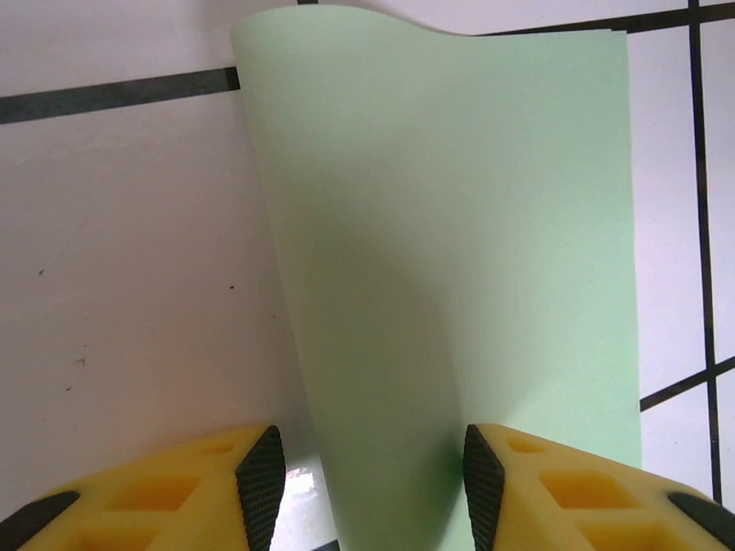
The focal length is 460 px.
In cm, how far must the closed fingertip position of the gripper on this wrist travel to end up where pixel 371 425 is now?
0.5

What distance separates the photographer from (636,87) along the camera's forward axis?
0.365ft

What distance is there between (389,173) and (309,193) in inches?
0.68

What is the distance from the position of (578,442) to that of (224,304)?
0.325 feet

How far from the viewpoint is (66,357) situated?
0.078m

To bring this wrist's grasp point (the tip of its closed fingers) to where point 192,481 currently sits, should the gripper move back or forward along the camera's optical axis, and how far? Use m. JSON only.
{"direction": "back", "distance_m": 0.024}

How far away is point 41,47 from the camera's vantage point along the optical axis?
0.071m

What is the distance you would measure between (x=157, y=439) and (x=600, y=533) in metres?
0.074

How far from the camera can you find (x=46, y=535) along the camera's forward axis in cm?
5.5

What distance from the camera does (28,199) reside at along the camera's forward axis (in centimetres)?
7.3

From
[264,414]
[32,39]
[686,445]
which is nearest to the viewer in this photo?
[32,39]

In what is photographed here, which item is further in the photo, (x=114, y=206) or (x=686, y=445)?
(x=686, y=445)

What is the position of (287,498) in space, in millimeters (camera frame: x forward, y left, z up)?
(96, 16, -47)

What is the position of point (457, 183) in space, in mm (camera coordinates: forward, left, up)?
(98, -20, 21)

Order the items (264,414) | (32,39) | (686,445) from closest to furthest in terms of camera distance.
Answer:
(32,39), (264,414), (686,445)

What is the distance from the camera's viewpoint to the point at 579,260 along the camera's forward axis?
0.369ft

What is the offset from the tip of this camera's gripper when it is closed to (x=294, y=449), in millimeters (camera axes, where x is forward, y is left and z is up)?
(1, 16, -2)

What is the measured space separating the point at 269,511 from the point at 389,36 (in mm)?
96

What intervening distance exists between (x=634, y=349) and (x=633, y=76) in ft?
0.232

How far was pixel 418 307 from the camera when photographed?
0.098 meters

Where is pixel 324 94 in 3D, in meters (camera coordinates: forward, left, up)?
(0.085, 0.008, 0.034)

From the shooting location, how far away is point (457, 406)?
10.5 centimetres

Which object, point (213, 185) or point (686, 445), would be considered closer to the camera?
point (213, 185)

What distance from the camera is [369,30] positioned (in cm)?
8.7

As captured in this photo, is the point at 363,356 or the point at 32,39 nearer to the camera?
the point at 32,39

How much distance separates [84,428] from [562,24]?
12.9 cm

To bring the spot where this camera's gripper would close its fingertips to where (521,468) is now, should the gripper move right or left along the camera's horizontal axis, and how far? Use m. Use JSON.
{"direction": "right", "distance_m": 0.023}
